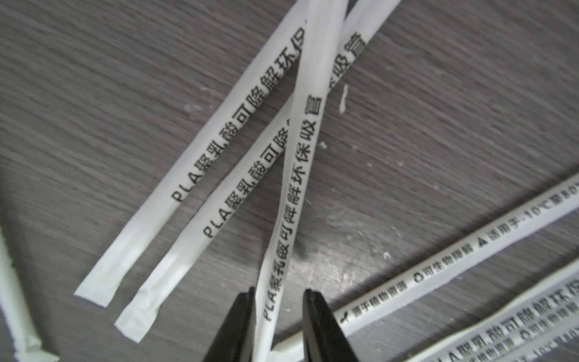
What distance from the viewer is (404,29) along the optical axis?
0.086 metres

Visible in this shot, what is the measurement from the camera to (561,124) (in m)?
0.099

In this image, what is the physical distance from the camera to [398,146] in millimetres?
98

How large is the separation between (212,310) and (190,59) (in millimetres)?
103

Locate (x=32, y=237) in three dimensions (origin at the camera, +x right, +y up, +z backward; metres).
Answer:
(-0.112, -0.023, -0.099)

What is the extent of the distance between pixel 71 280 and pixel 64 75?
0.274 ft

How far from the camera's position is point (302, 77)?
7.9cm

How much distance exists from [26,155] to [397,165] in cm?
14.8

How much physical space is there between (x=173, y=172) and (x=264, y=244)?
4.7cm

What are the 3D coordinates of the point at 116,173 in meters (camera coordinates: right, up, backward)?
(-0.070, 0.003, -0.094)

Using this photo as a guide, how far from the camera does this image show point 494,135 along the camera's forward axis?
0.099 meters

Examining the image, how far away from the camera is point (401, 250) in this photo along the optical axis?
11.2cm

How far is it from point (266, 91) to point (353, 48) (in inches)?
1.32

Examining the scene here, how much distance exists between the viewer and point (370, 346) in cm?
12.8

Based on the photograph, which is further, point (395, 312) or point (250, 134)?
point (395, 312)

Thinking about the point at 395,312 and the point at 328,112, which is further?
the point at 395,312

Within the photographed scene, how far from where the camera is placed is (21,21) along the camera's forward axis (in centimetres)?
7.7

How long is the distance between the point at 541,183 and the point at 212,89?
0.446 ft

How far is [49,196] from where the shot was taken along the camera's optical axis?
3.72 inches

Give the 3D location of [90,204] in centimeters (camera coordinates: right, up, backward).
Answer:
(-8.3, -0.9, -9.7)
